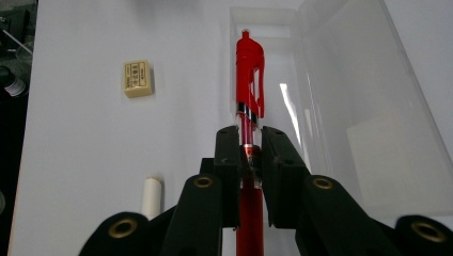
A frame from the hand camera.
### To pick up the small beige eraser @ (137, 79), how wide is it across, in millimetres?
Around 24mm, I'd say.

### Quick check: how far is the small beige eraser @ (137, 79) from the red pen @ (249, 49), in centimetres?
Looks like 13.3cm.

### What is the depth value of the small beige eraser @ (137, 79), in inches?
About 8.2in.

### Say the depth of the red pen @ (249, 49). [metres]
Roughly 0.112m from the viewpoint.

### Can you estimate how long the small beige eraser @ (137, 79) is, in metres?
I'd put the small beige eraser @ (137, 79) at 0.034m.

